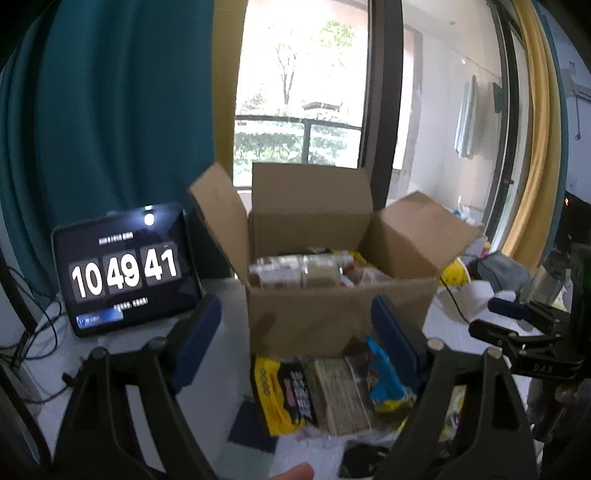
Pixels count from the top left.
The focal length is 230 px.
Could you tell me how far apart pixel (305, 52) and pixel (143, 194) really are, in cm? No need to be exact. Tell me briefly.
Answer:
Around 191 centimetres.
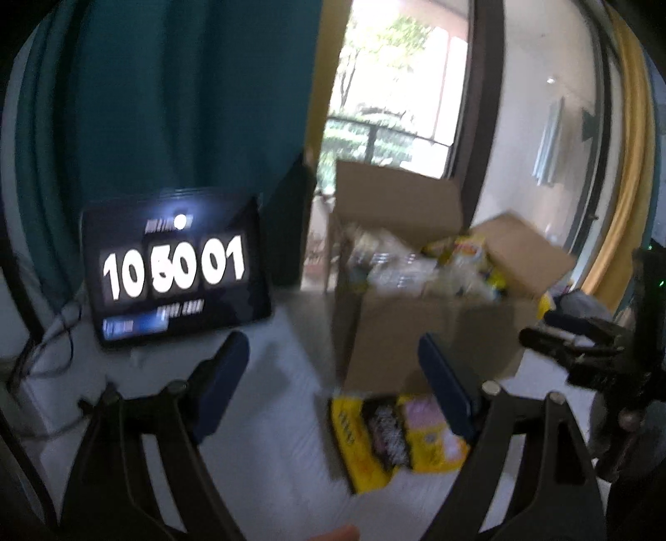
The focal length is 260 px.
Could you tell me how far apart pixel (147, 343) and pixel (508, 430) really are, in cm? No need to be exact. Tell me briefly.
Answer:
Around 33 centimetres.
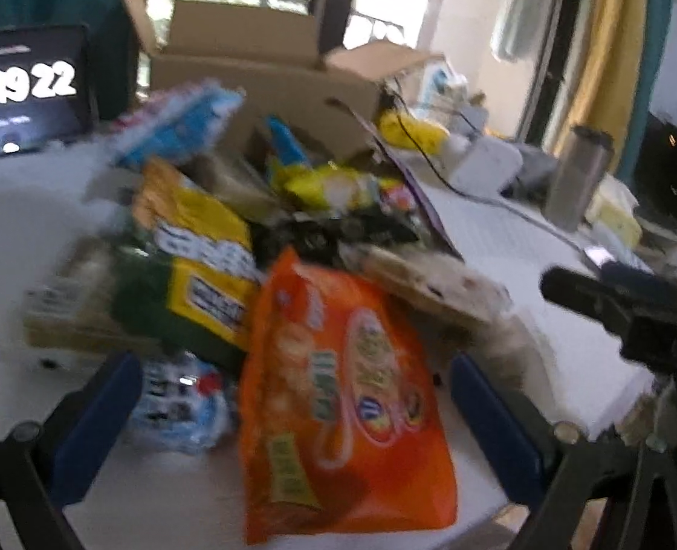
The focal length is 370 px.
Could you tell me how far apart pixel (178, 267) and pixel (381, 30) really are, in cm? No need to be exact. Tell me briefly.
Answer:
Around 248 centimetres.
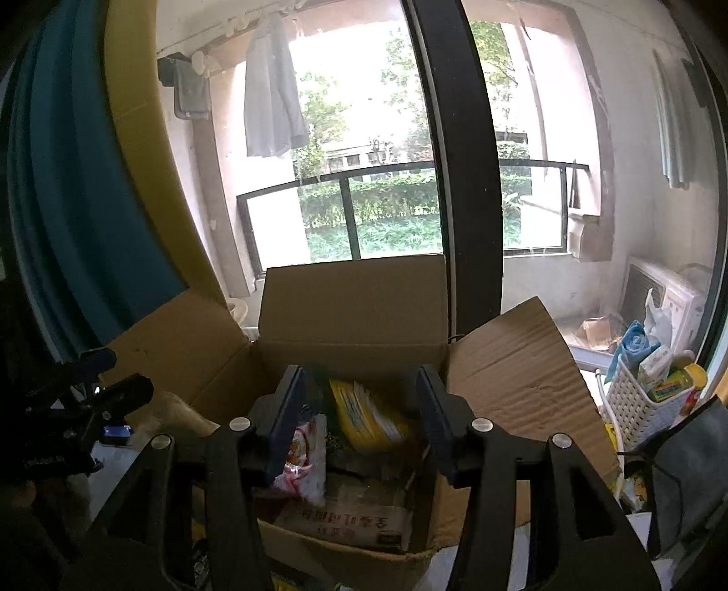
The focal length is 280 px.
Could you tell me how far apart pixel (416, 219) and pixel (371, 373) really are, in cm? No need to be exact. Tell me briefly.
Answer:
Around 152 centimetres.
